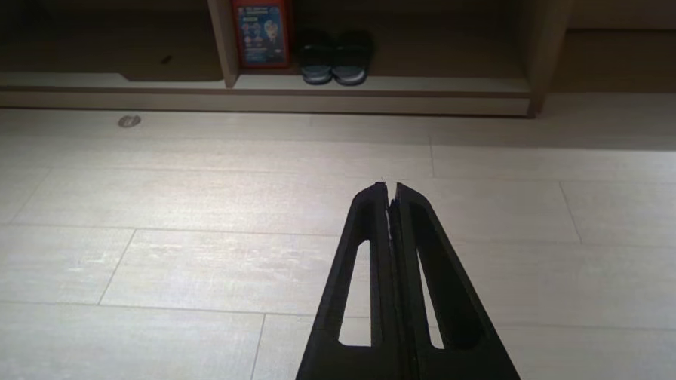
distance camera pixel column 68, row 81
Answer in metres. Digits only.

1.38

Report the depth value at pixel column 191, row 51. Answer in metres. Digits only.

1.48

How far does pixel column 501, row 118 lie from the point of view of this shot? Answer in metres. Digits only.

1.31

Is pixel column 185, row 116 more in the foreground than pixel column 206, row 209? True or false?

false

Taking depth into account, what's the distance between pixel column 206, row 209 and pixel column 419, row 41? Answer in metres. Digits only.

0.82

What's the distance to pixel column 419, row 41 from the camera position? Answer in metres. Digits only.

1.48

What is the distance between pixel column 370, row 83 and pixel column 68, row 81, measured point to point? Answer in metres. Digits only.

0.83

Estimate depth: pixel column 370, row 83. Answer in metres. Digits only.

1.32

